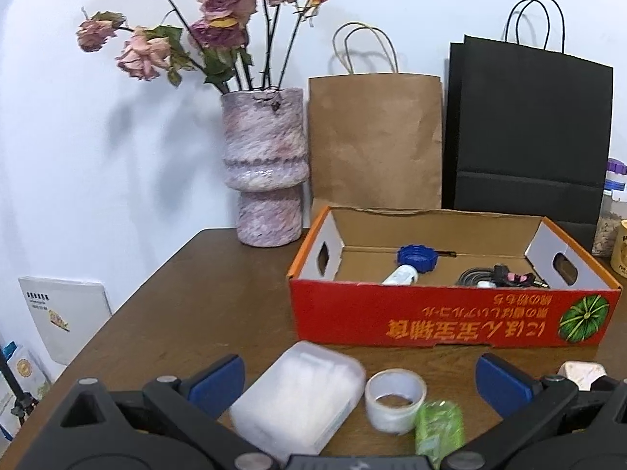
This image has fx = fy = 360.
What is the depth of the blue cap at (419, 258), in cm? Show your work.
Actual size ≈ 5.3 cm
Endpoints: (399, 250), (435, 264)
Apparent size = √((435 − 399)² + (264 − 250)²) = 39 px
Distance = focal length × actual size ÷ apparent size = 360 × 5.3 ÷ 39 = 48.9 cm
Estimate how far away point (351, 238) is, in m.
0.531
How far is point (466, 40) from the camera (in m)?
0.413
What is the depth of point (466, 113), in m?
0.454
